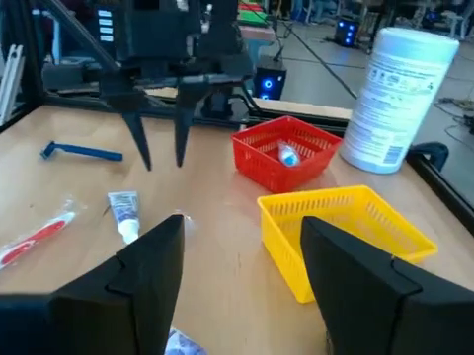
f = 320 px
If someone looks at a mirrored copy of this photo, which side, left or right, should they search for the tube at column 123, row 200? right
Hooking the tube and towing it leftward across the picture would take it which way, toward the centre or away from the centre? away from the centre
